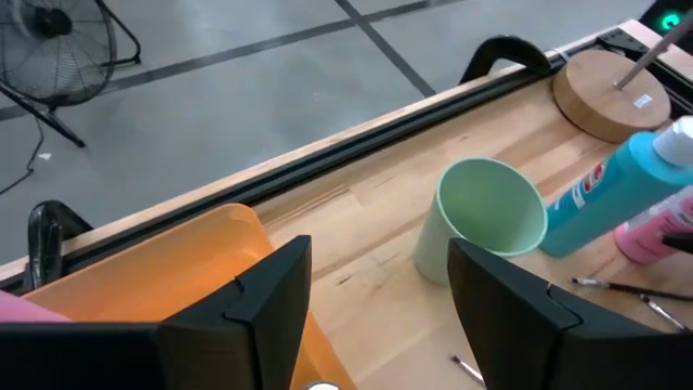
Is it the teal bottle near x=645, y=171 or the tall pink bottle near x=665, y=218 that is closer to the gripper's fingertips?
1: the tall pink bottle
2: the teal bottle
2: the teal bottle
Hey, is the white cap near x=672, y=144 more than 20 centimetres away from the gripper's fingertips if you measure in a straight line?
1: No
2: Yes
2: Yes
